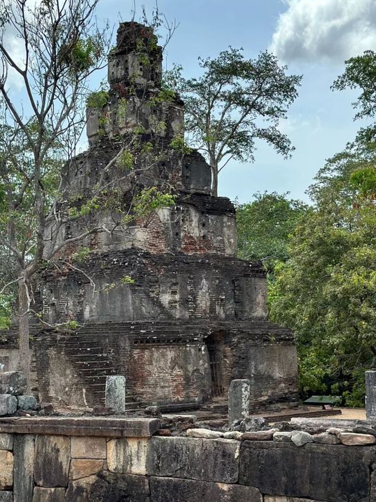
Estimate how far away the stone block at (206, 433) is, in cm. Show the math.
Edge pixels: (185, 432), (223, 434)
Real size ≈ 32.0 cm
Size in the image = sqrt((223 - 185)^2 + (434 - 432)^2) = 38 px
Focal length ≈ 690 px
Depth = focal length * real size / size in the image = 690 * 32.0 / 38 = 581.1 cm
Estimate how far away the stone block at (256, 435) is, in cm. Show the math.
Edge pixels: (241, 436), (272, 436)
Real size ≈ 25.5 cm
Size in the image = 272 - 241 = 31 px
Depth = focal length * real size / size in the image = 690 * 25.5 / 31 = 567.6 cm
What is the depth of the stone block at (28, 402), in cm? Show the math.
Edge pixels: (17, 403), (37, 403)
Real size ≈ 20.0 cm
Size in the image = 37 - 17 = 20 px
Depth = focal length * real size / size in the image = 690 * 20.0 / 20 = 690.0 cm
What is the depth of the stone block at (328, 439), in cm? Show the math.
Edge pixels: (313, 437), (338, 439)
Real size ≈ 18.8 cm
Size in the image = sqrt((338 - 313)^2 + (439 - 437)^2) = 25 px
Depth = focal length * real size / size in the image = 690 * 18.8 / 25 = 518.9 cm
